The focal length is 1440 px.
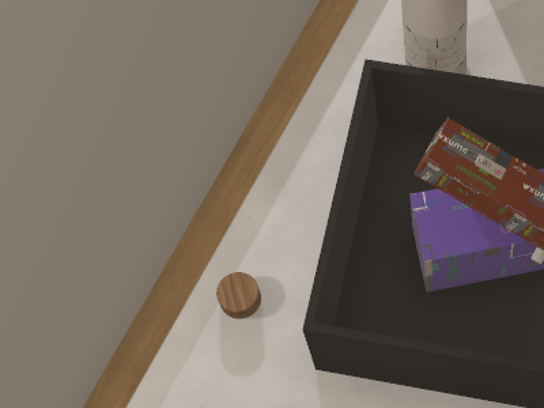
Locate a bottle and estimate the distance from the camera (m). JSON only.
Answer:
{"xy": [434, 7], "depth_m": 1.267}

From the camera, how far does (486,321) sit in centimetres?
131.1

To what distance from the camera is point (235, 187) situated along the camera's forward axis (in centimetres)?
215.7

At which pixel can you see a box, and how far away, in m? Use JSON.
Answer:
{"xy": [522, 200], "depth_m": 1.201}

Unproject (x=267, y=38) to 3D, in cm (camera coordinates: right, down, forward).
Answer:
(-0.7, -24.3, 211.7)

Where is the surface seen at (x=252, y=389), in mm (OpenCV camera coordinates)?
(-18, 168, 1317)

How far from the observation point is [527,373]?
1181 millimetres

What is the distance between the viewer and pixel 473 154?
1.21 meters

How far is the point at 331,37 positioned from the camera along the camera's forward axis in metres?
2.24

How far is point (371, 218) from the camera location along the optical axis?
1364 millimetres

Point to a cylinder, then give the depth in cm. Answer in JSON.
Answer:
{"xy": [238, 295], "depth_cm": 133.0}

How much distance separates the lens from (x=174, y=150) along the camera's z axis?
1.97 metres

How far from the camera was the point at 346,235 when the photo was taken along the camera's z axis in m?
1.31
